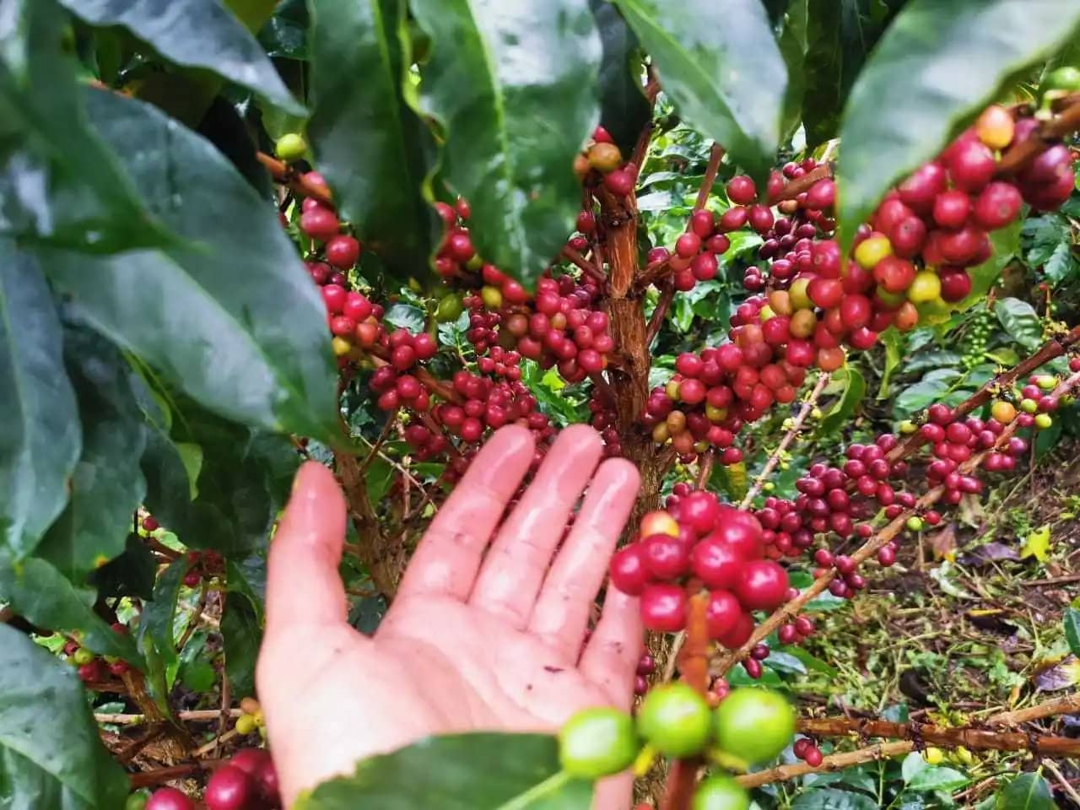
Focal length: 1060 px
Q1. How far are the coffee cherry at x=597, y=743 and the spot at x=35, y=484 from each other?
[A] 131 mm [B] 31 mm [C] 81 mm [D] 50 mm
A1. A

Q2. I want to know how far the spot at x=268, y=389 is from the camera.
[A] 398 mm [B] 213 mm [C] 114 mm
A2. B

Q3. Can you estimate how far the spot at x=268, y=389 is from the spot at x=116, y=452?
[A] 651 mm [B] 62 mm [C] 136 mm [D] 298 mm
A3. B

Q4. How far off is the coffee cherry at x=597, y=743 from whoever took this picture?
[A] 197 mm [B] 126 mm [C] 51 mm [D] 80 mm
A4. A

